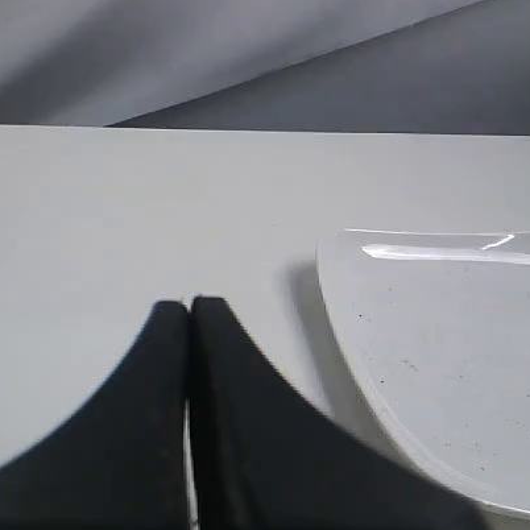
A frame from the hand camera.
Along where the gripper points, the separation between its tips and the glossy white square plate near [357, 335] is 248 mm.
The side-to-side move that centers the gripper on the glossy white square plate near [357, 335] is 106 mm right.
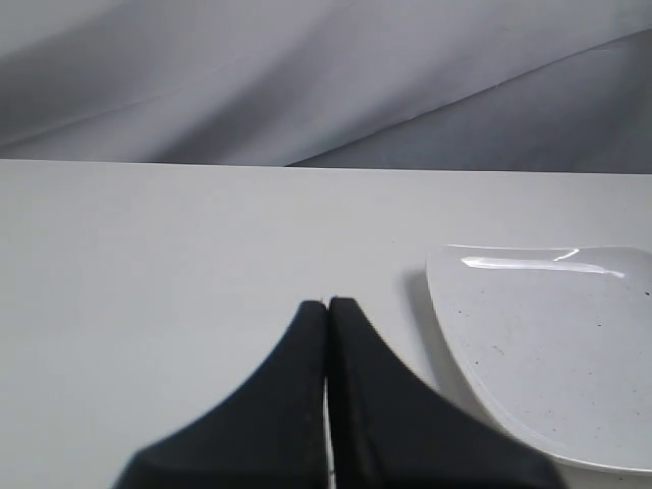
Along where the gripper points, the separation between its tips and the plate near [555, 351] is 224 mm.
The side-to-side move that centers the gripper on the plate near [555, 351] is 174 mm right.
